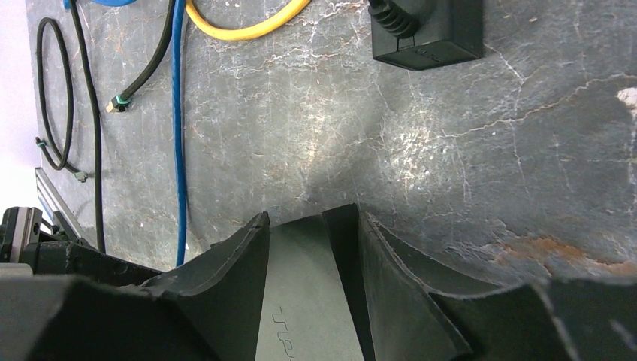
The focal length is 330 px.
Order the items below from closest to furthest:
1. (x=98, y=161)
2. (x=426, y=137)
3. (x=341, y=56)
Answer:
(x=426, y=137), (x=341, y=56), (x=98, y=161)

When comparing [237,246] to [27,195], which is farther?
[27,195]

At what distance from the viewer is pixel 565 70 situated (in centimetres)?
9.8

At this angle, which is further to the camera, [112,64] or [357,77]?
[112,64]

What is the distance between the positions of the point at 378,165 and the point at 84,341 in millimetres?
124

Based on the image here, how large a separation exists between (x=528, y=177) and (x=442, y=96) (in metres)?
0.04

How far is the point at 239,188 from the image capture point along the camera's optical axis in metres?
0.22

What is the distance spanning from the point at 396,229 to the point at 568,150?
0.07 m

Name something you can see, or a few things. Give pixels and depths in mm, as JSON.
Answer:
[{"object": "black power adapter", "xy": [427, 31], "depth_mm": 90}]

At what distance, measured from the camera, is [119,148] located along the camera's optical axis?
0.36m

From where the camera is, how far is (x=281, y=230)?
15.6 centimetres

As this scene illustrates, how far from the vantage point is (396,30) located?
0.295 feet

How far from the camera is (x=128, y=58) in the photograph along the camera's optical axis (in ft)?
1.03

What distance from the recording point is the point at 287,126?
0.591 ft

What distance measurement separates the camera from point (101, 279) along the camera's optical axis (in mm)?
175

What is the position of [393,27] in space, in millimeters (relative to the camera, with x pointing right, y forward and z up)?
(21, 89, 42)

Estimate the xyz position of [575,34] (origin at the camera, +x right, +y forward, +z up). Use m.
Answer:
(0.077, 0.095, 0.044)
